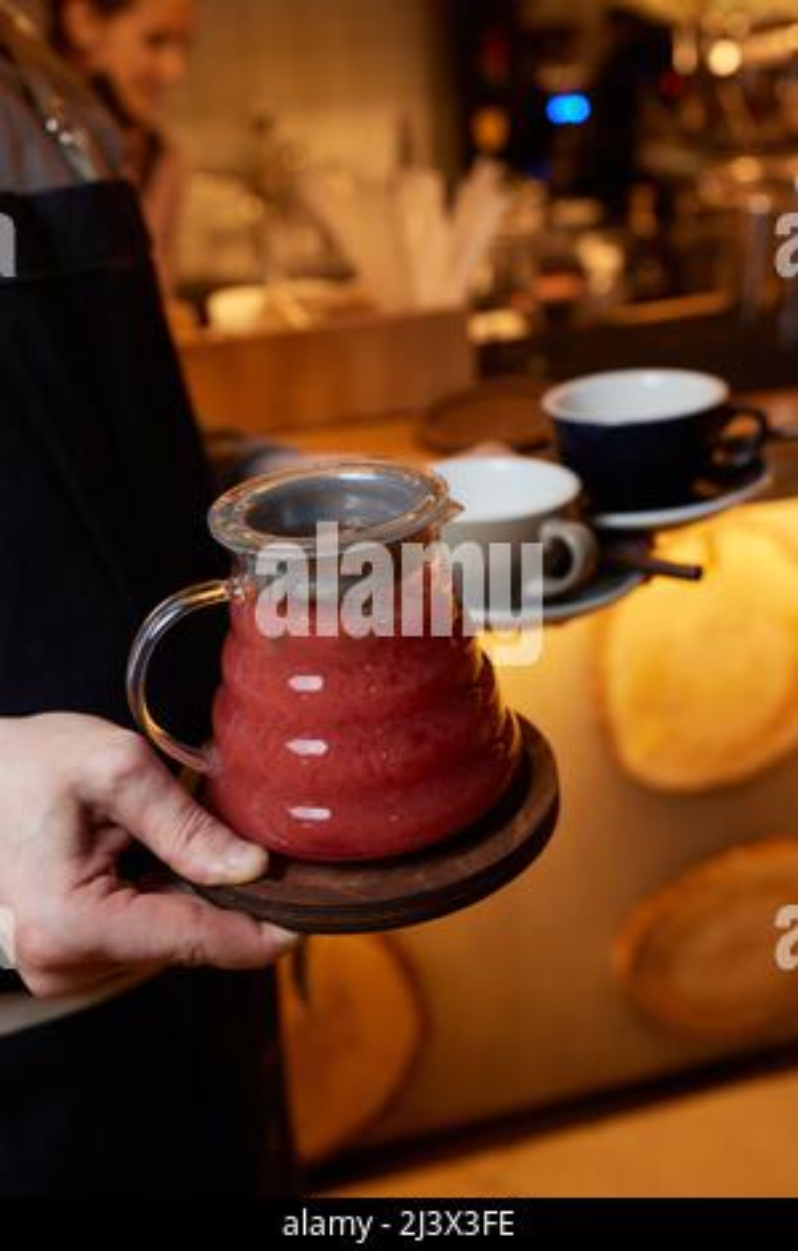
The length of the blue ceramic cup is about 11.3 cm.
